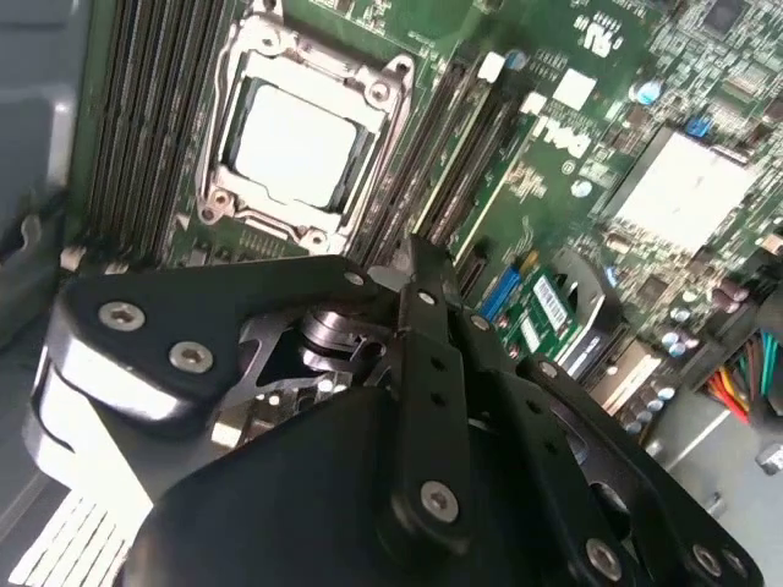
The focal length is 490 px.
> In the real world, how wide is the CPU socket seen at 308,119? I need it in m. Roughly is fine. Leave out the unit.
0.07
> Depth to the CPU socket seen at 308,119, please. I need it in m. Roughly is fine. Leave out the unit.
0.20
